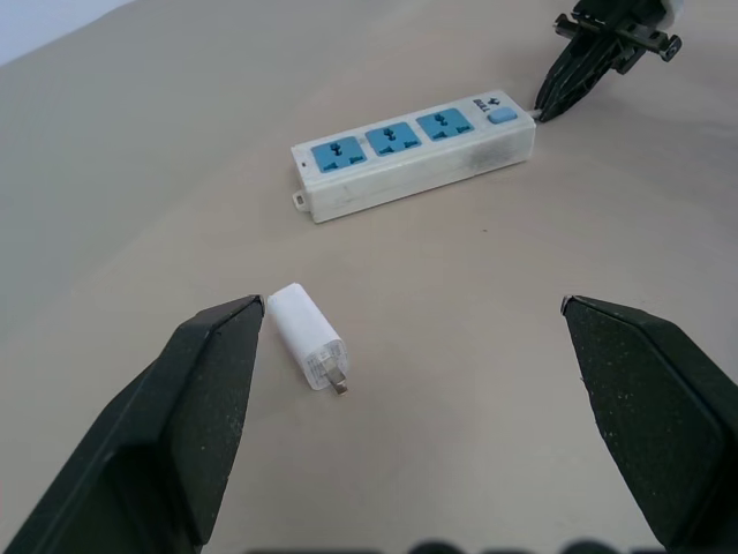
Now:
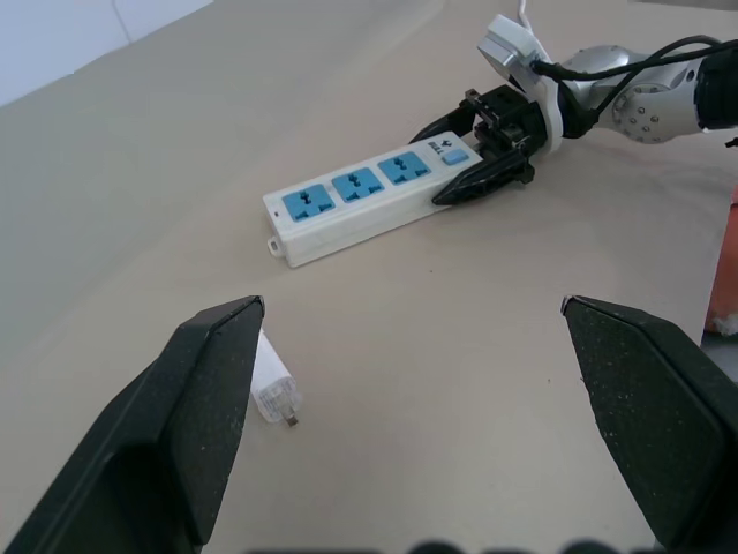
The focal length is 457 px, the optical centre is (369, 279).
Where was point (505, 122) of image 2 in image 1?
moved
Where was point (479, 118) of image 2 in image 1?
moved
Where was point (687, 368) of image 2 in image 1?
on the gripper
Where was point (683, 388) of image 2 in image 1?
on the gripper
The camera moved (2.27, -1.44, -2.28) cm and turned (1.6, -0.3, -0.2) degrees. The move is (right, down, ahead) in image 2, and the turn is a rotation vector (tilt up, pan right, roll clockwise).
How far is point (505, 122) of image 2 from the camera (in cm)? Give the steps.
In image 1: it moved, so can't triangulate
Depth ≈ 34.9 cm
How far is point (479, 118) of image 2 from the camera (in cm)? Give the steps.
In image 1: it moved, so can't triangulate
Depth ≈ 38.4 cm
